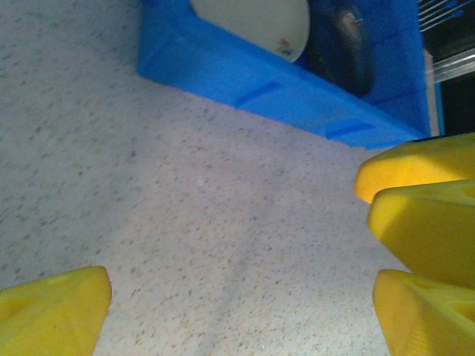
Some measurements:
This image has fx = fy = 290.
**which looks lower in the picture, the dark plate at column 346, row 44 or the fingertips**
In the picture, the fingertips appear lower than the dark plate at column 346, row 44.

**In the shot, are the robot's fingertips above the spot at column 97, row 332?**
Yes.

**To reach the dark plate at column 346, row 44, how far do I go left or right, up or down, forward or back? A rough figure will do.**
To get to the dark plate at column 346, row 44: 149 mm to the right, 56 mm up and 394 mm forward.

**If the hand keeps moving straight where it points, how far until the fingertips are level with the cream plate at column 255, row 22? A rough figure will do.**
258 mm along the approach axis.

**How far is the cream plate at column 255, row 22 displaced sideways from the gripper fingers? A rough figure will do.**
For the cream plate at column 255, row 22: 12 mm to the right.

